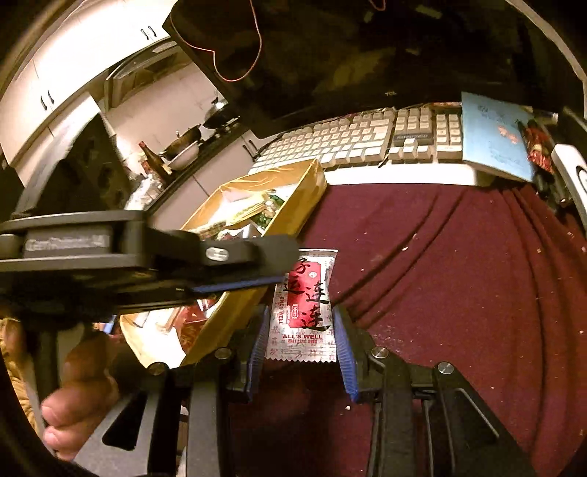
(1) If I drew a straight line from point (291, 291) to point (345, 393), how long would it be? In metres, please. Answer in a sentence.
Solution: Taking depth into account, point (291, 291) and point (345, 393) are 0.074 m apart.
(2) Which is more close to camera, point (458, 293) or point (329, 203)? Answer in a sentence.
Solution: From the camera's viewpoint, the closer of point (458, 293) and point (329, 203) is point (458, 293).
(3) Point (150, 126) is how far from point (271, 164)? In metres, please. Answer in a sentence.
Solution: The vector from point (271, 164) to point (150, 126) has a length of 1.469 m.
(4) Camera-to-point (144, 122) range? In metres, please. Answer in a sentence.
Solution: The estimated depth of point (144, 122) from the camera is 1.136 m.
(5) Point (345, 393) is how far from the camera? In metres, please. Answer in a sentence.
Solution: As far as I can tell, point (345, 393) is 0.118 m from the camera.
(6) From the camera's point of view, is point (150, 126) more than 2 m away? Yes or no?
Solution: no
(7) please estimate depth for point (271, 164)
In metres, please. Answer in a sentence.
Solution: From the lens, point (271, 164) is about 0.399 m away.
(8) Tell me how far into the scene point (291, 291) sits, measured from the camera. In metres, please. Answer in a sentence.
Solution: In this image, the depth of point (291, 291) is roughly 0.133 m.
